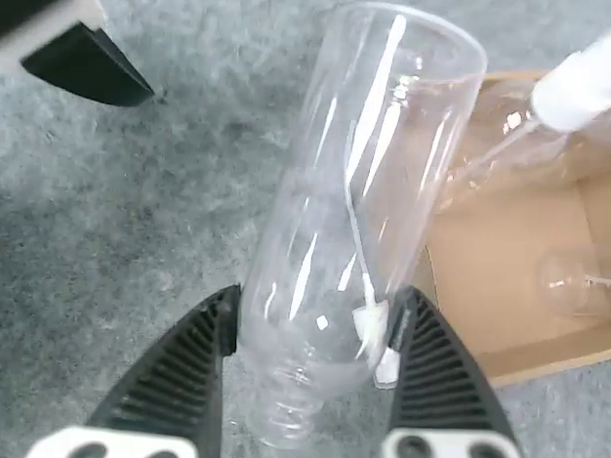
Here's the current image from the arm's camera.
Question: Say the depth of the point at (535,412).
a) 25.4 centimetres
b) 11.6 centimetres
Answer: a) 25.4 centimetres

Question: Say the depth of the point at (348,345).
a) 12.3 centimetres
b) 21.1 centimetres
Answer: a) 12.3 centimetres

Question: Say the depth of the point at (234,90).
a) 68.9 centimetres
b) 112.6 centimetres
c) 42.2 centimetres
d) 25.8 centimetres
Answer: d) 25.8 centimetres

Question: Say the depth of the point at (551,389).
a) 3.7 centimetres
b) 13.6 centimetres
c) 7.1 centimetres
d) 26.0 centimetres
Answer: d) 26.0 centimetres

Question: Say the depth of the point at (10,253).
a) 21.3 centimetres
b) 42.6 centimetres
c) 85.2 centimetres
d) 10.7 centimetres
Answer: a) 21.3 centimetres

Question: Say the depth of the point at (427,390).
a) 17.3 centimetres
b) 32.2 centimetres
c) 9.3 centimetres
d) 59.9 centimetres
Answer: c) 9.3 centimetres

